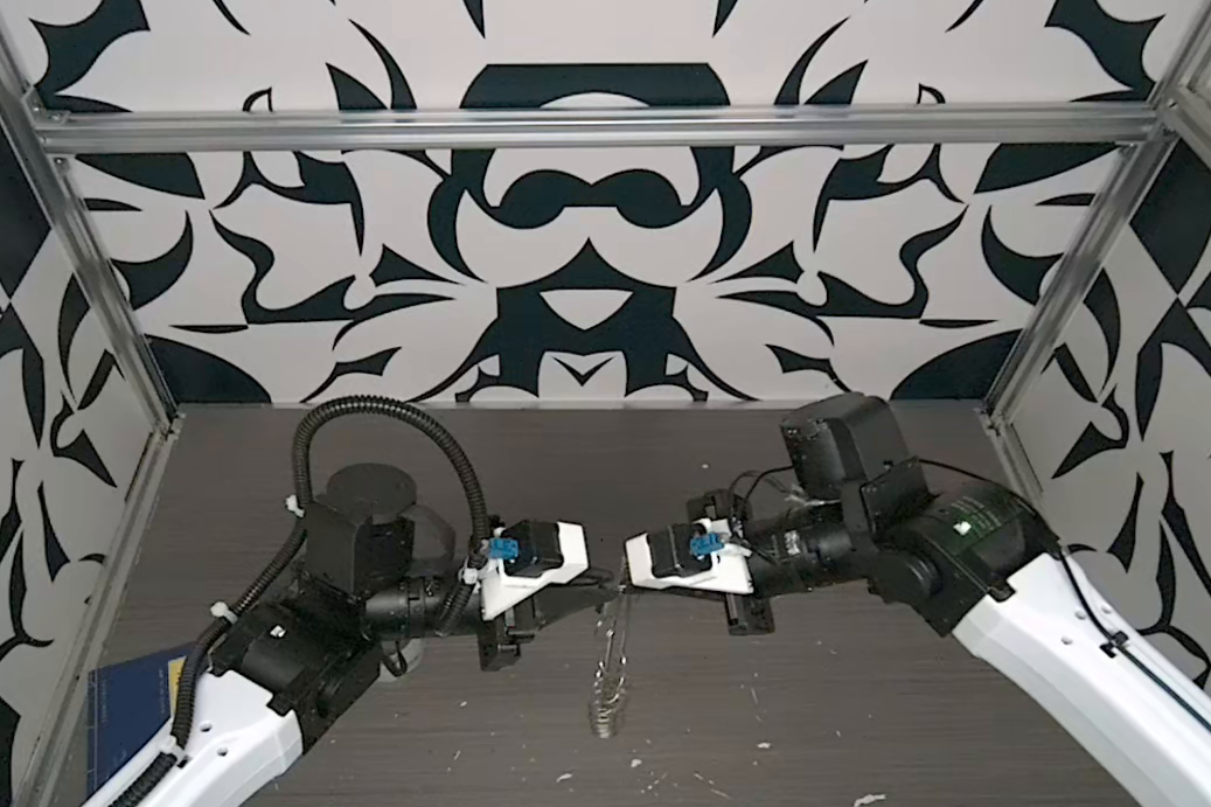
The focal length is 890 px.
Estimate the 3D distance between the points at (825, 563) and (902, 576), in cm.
7.9
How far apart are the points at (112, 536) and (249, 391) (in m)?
0.265
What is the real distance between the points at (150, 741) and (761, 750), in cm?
63.7
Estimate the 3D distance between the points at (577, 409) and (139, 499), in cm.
60.9
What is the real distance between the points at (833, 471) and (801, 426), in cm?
3.4
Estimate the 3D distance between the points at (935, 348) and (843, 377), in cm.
12.5
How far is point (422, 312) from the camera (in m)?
1.156
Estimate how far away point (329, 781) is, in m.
0.899
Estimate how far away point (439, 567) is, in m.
0.612
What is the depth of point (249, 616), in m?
0.549
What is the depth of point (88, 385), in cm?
109.6
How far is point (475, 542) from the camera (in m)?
0.657
